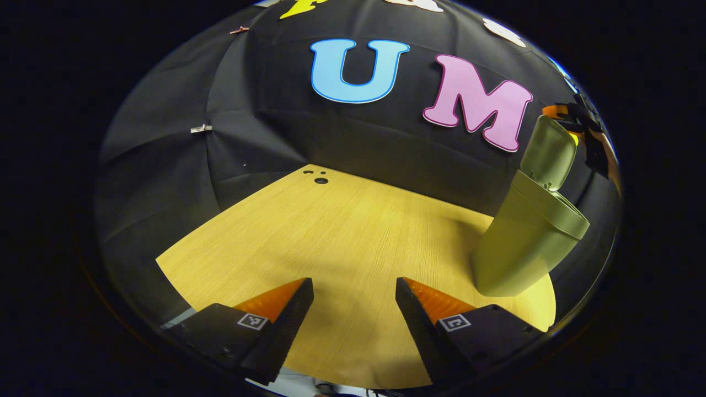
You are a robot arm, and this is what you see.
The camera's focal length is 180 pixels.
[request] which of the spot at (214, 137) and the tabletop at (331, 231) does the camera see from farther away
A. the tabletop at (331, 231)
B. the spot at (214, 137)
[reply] B
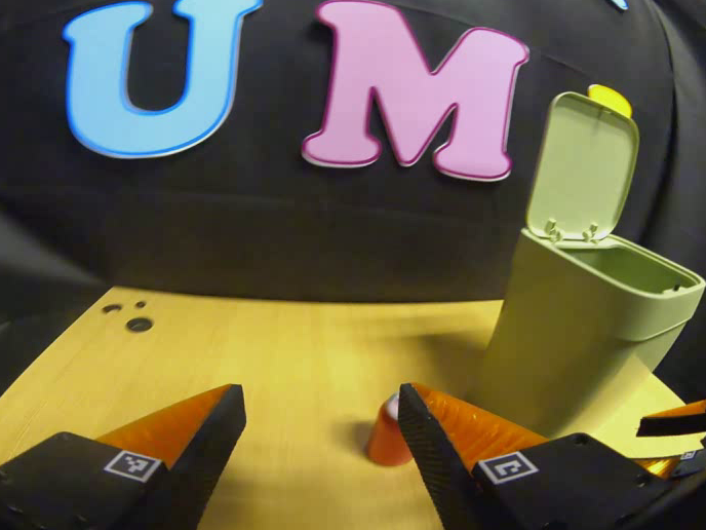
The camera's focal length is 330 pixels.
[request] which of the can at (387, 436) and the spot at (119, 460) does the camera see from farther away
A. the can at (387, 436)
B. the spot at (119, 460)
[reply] A
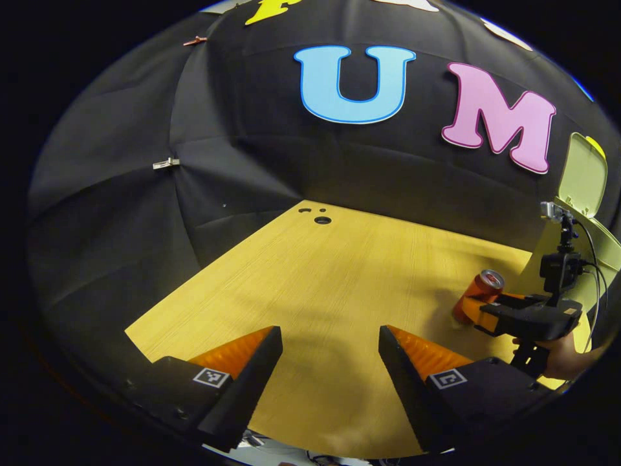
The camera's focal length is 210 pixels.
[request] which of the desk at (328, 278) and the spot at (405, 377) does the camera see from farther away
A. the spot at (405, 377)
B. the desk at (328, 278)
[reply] B
